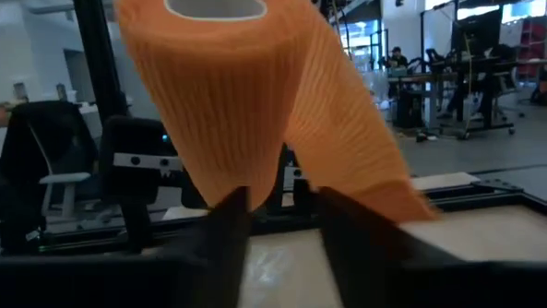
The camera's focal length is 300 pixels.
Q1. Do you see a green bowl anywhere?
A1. No.

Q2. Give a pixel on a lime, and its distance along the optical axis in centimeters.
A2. Not in view.

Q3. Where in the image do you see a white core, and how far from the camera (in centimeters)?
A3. (215,2), 7.7 cm

